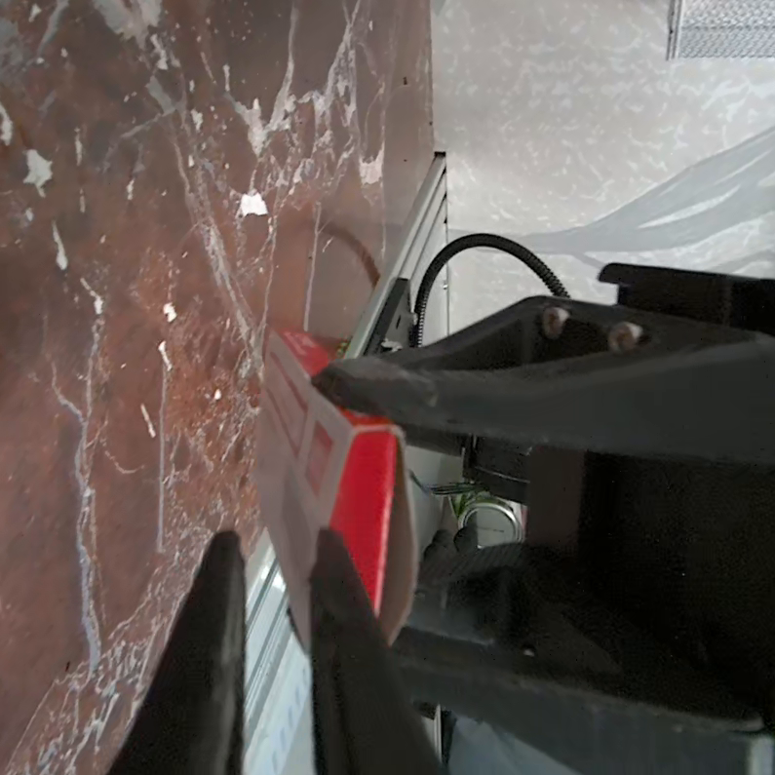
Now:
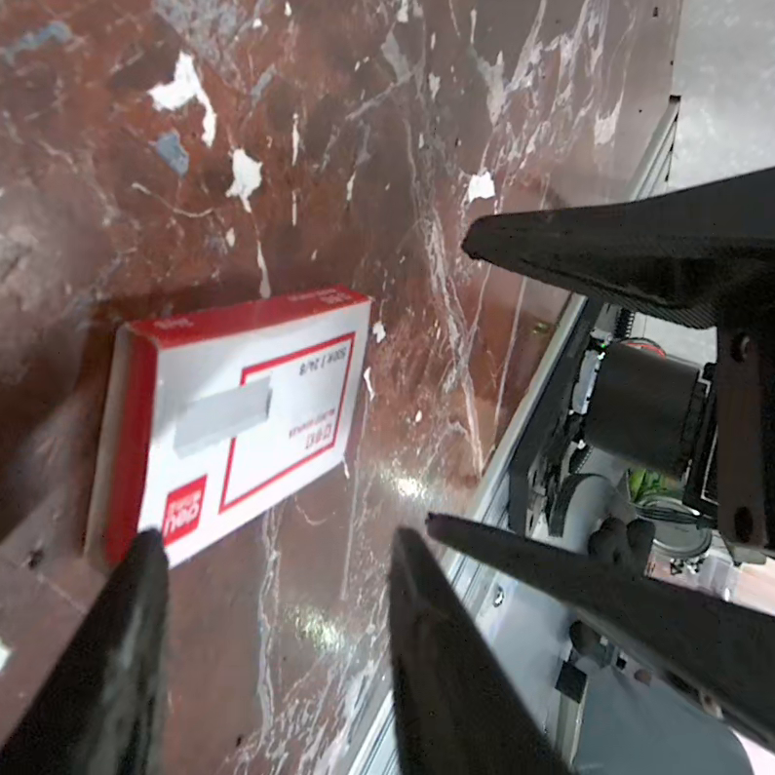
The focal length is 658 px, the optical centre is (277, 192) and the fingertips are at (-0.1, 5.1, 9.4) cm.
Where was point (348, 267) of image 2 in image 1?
[135, 253]
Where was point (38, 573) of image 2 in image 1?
out of view
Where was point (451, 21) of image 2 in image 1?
[206, 72]
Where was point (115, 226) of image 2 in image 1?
out of view
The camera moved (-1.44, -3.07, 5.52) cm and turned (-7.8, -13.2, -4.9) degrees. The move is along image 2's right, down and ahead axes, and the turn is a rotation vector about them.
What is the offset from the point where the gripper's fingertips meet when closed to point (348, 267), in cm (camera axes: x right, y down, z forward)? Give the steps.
In image 1: (135, 253)
Lens distortion: small
With the camera's turn undone = (135, 253) rotated by (7.8, 13.2, 4.9) degrees = (288, 157)
Parallax in y = 157 − 267 = -110 px
Pixels from centre = 157 − 192 = -35 px
Depth = (focal length × move down − pixels from centre × move ahead) ÷ parallax = (658 × (-3.07) − (-35) × 5.52) ÷ (-110) = (-2020.06 − (-193.2)) ÷ (-110) = -1826.86 ÷ (-110) = 16.6 cm
Right of the camera = (x − centre x) × depth ÷ focal length = (348 − 277) × 16.6 ÷ 658 = 1.8 cm
Down from the camera = (y − centre y) × depth ÷ focal length = (267 − 192) × 16.6 ÷ 658 = 1.9 cm
From the fingertips = (right, down, depth) − fingertips = (1.8, 1.9, 16.6) − (-0.1, 5.1, 9.4) = (1.9, -3.2, 7.2) cm
Between the fingers? no
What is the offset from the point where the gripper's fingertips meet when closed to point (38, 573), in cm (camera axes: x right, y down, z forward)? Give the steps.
In image 1: out of view, so can't triangulate
Depth by eye ≈ 10.5 cm
Right of the camera ≈ -3.8 cm
Down from the camera ≈ 5.7 cm
From the fingertips = (right, down, depth) − fingertips = (-3.8, 5.7, 10.5) − (-0.1, 5.1, 9.4) = (-3.7, 0.6, 1.1) cm
Between the fingers? maybe
